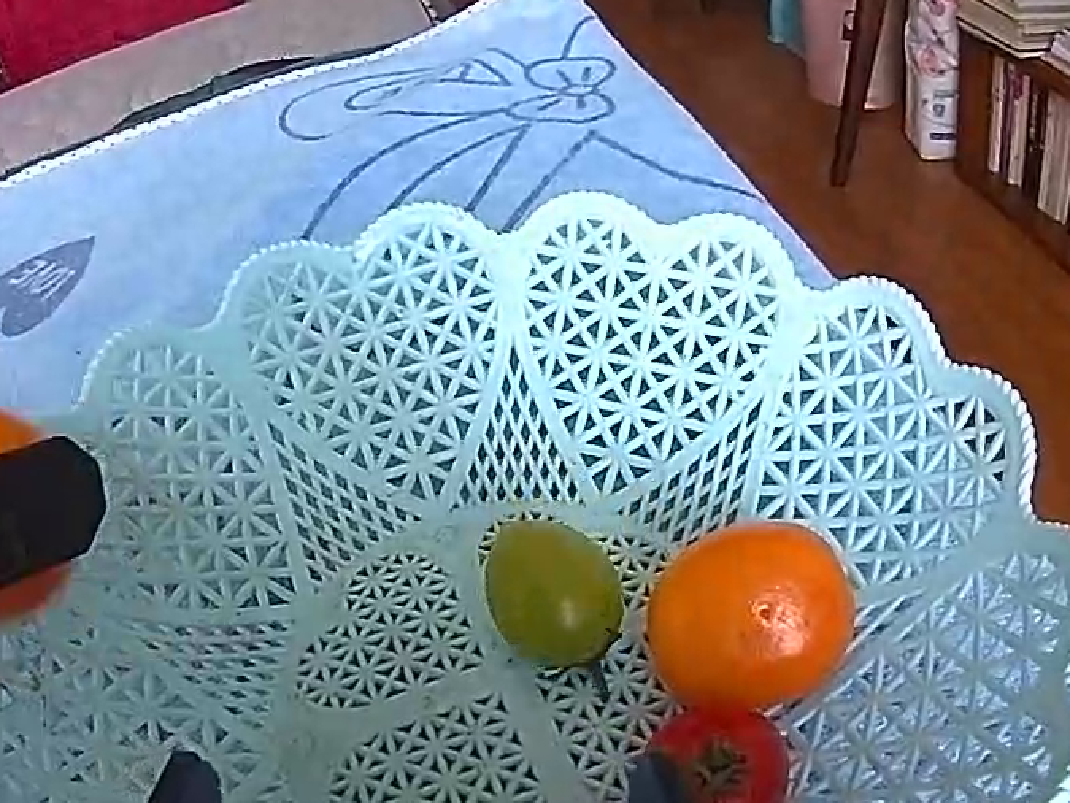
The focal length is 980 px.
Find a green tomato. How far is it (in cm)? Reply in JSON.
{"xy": [554, 591], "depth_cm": 19.3}
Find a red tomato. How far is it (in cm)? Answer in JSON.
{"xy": [731, 756], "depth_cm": 15.9}
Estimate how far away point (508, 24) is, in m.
0.47
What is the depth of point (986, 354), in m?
1.26
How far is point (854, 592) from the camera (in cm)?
19.3
